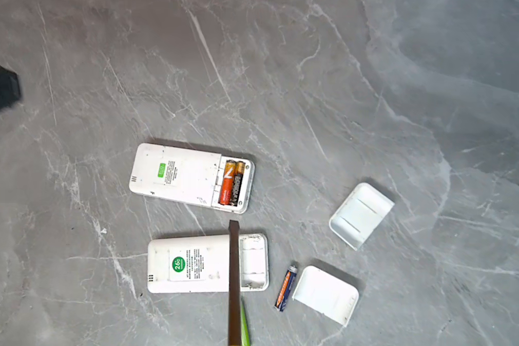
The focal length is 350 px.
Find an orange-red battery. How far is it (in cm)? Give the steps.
Location: (231, 163)
Edges: (224, 204), (231, 161)
Size in the image = √((231 - 224)² + (204 - 161)²) = 44 px
Physical size ≈ 4.4 cm
Distance from the camera = focal length × physical size / size in the image = 350 × 4.4 / 44 = 35.0 cm
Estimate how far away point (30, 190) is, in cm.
44.9
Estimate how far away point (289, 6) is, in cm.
39.9
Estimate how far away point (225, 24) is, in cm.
41.6
